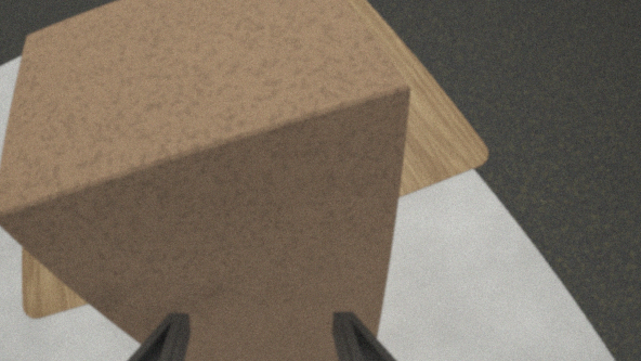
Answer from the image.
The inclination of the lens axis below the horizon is 54°.
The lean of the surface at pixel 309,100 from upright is 90°.
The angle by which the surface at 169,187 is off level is 90°.
